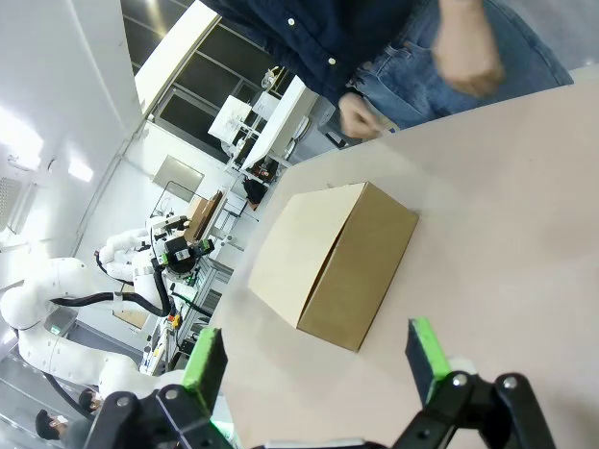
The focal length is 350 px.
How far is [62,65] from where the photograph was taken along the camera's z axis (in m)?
2.155

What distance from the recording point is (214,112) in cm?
581.6

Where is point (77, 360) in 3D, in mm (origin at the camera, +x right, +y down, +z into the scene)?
(-573, 346, 722)

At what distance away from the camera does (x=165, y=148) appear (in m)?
5.659

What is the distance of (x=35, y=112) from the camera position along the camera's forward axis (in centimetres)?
212.0

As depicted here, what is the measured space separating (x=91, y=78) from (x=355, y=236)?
3.543 meters

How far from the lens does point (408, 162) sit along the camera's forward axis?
49.2 centimetres

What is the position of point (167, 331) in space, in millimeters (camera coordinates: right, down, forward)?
(-955, 770, 2321)

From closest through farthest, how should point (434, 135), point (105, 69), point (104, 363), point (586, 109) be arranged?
1. point (586, 109)
2. point (434, 135)
3. point (104, 363)
4. point (105, 69)

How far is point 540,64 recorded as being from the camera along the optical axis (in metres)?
0.412

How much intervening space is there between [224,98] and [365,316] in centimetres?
606.2

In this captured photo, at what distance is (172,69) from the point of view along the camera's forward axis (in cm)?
514.2

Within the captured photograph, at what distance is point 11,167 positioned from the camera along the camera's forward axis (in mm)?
2067

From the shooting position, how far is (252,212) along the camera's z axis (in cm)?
523.0

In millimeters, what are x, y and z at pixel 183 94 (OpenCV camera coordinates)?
(-2036, -2282, 5599)

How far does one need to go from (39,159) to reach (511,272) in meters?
3.539

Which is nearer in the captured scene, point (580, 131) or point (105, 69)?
point (580, 131)

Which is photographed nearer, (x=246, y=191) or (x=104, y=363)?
(x=104, y=363)

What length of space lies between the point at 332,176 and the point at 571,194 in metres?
0.537

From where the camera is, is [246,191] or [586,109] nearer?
[586,109]

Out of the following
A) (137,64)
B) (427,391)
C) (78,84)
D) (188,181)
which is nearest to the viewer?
(427,391)

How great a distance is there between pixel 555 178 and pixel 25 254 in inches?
170.61

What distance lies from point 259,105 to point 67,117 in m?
2.742
